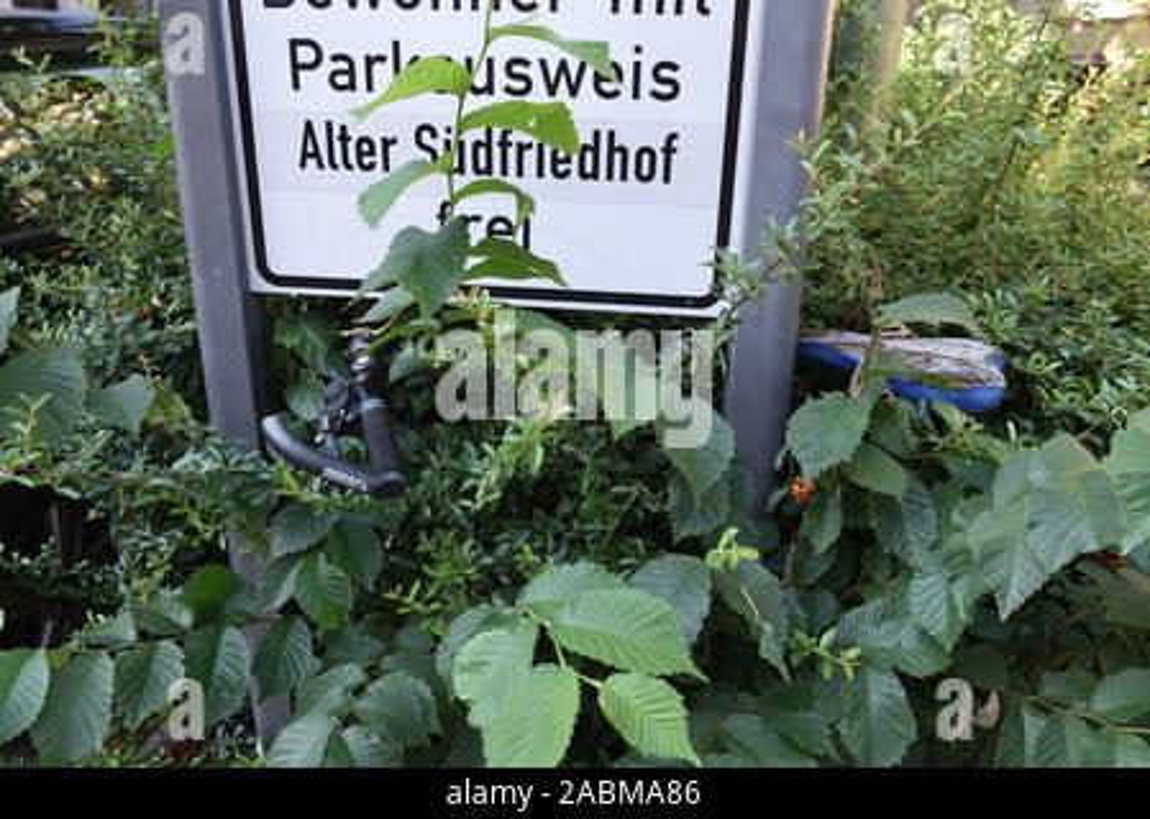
The z-distance from the camera to the bicycle handlebar grip at (329, 464) is 1.24 m.
Lengthwise, the bicycle handlebar grip at (329, 464) comes in at around 0.12 m.
The range from the camera to the green leaf at (626, 633) is 1.09 m.
The span of the green leaf at (626, 633) from edge to edge is 0.06 m.
